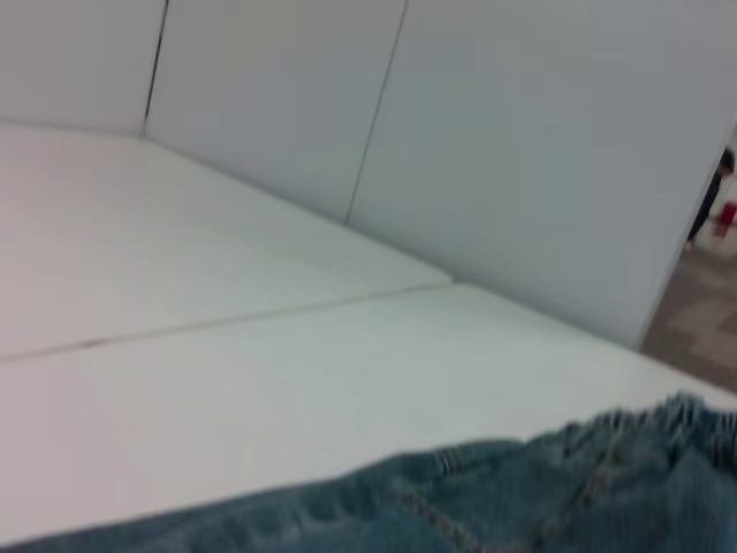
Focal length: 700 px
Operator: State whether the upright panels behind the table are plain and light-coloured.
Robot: Yes, they are.
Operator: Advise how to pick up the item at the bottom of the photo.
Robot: Pinch a fold of the soft fabric and lift it gently.
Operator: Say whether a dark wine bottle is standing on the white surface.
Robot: No, there isn't one.
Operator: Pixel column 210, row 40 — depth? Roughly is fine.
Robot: Around 103 cm.
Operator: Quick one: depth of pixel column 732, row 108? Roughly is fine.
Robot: About 68 cm.
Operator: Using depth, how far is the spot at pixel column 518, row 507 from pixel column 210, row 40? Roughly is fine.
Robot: About 88 cm, straight-line.
